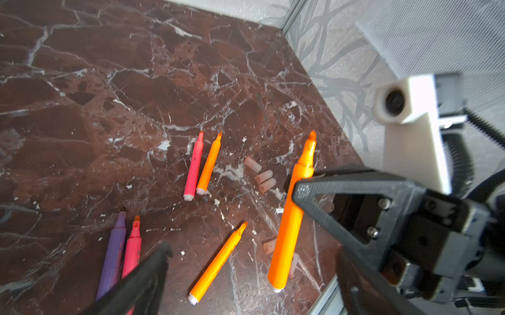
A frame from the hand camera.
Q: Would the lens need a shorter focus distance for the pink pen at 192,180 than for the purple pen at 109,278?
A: no
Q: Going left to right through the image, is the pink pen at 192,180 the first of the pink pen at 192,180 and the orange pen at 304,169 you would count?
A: yes
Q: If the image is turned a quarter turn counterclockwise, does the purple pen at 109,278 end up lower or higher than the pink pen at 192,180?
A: lower
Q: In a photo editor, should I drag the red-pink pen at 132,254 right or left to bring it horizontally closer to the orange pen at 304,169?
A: right
